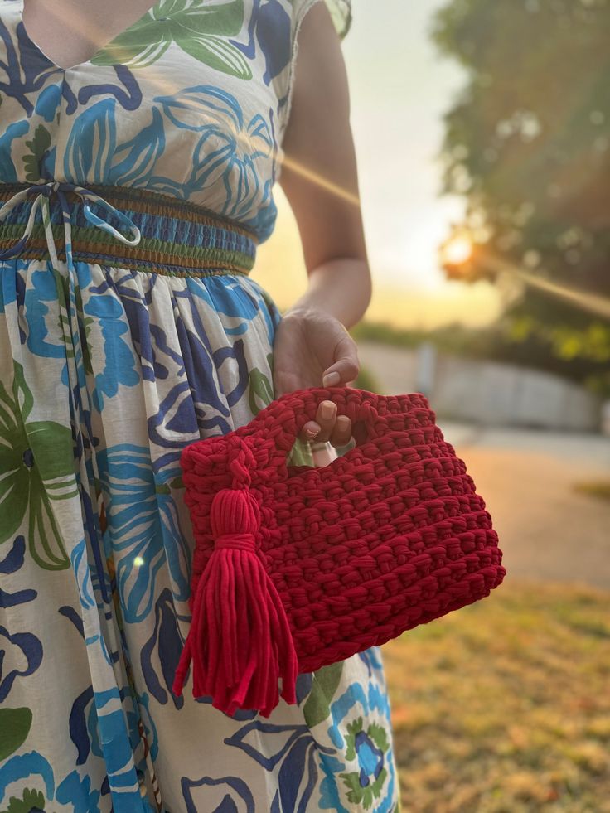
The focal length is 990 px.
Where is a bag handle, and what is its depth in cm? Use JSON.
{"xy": [307, 406], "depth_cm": 82.5}
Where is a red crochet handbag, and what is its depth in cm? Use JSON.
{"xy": [324, 544], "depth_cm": 79.4}
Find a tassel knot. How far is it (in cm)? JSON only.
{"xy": [237, 615], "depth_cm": 75.0}
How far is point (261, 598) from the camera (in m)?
0.75
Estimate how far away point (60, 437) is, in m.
0.81
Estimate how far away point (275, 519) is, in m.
0.80
